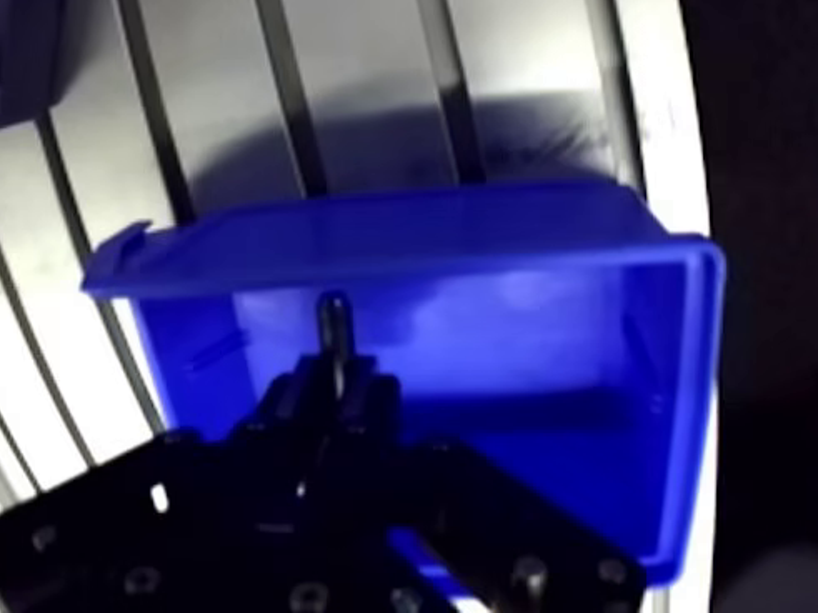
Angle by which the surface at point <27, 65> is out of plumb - 1°
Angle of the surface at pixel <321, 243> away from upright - 0°
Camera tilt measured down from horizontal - 66°
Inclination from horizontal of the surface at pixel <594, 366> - 3°
